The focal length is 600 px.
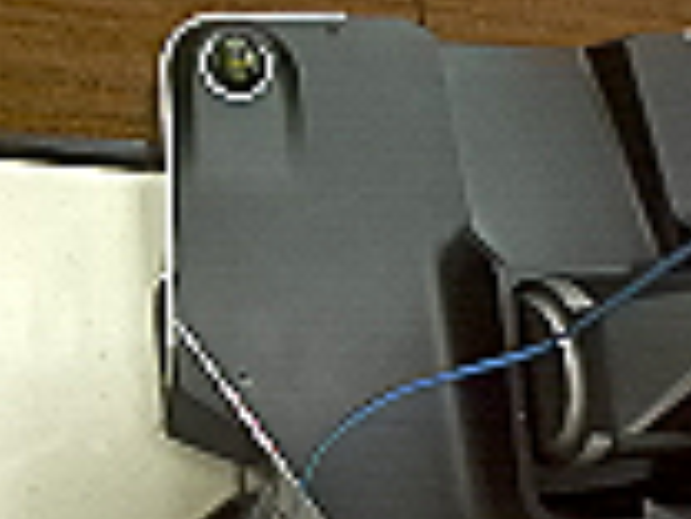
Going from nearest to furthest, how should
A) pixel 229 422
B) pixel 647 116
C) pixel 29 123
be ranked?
1. pixel 229 422
2. pixel 647 116
3. pixel 29 123

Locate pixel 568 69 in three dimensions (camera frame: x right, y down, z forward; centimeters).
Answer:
(22.7, -19.4, 61.0)

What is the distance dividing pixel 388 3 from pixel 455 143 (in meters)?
0.415

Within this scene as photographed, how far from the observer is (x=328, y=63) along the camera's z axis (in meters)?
0.507

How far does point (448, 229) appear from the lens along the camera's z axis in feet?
1.569

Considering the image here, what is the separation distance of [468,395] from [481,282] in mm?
88

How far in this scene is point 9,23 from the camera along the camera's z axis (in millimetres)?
746

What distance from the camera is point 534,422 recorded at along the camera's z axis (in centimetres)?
40.9

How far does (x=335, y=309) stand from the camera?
0.446 metres

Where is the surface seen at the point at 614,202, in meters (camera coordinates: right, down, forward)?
(0.255, -0.054, 0.566)

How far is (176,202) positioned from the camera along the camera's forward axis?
0.451m

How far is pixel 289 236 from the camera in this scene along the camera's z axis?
0.458 meters

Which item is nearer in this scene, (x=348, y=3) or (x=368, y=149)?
(x=368, y=149)

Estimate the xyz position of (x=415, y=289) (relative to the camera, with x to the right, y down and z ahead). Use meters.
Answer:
(0.053, 0.023, 0.459)

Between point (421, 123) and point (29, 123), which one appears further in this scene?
point (29, 123)

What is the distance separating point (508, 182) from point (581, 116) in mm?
125

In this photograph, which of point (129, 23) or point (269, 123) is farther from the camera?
point (129, 23)

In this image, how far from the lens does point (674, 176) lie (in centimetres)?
55.0

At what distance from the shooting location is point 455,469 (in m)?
0.422

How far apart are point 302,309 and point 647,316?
229 millimetres

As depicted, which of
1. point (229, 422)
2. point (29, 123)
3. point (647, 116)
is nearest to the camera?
point (229, 422)

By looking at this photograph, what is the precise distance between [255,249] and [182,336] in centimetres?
8.1

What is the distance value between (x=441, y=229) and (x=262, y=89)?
180 millimetres
